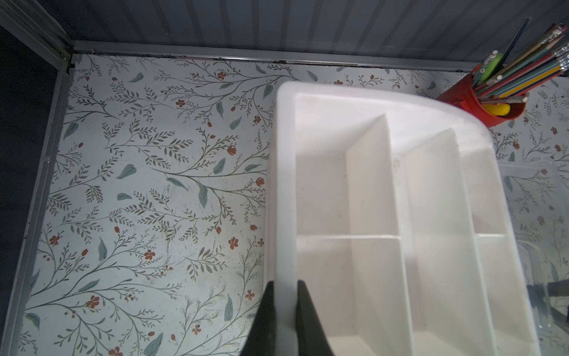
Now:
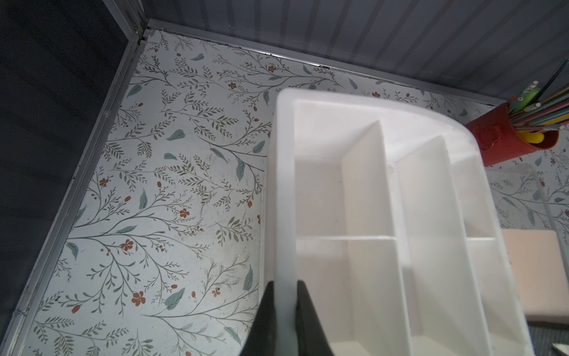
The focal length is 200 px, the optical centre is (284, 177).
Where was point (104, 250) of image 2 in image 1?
[68, 313]
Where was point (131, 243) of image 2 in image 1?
[97, 299]
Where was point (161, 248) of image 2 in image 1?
[130, 297]
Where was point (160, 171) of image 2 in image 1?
[115, 214]
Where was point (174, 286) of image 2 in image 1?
[151, 333]
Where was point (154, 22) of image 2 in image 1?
[82, 45]
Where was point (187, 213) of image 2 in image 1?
[152, 254]
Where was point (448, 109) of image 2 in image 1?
[416, 84]
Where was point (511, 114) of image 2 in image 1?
[476, 87]
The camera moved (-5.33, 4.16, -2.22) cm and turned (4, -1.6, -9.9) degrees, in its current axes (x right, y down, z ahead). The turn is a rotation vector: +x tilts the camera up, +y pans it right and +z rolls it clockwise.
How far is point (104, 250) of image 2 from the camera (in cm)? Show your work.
In image 1: (68, 313)
Lens distortion: small, but non-square pixels can throw off triangulation
Depth by eye ≈ 30.2 cm
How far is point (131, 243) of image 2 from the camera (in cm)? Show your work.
In image 1: (97, 299)
Lens distortion: small, but non-square pixels can throw off triangulation
Depth by eye ≈ 30.9 cm
